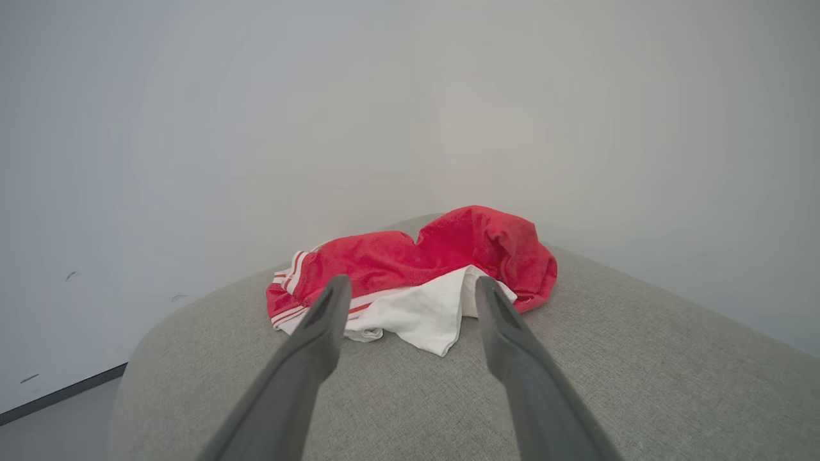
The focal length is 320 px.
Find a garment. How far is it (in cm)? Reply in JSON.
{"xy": [514, 258], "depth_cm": 27.2}
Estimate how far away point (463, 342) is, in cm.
26.8
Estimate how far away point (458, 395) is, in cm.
22.7
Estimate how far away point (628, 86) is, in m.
0.389
